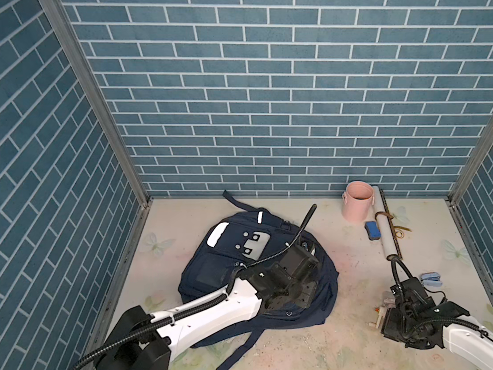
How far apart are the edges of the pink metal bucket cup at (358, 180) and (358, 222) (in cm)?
14.8
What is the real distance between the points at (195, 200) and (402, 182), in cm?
79.3
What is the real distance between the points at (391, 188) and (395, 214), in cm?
12.2
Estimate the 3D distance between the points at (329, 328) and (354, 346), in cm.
8.1
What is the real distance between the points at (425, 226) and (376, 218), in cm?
17.9
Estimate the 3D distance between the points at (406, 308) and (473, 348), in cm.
16.7
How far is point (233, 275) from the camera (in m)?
0.581
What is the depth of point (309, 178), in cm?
120.6
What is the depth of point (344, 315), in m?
0.943
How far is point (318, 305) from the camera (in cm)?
88.6
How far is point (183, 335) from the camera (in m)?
0.463
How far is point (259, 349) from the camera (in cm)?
87.7
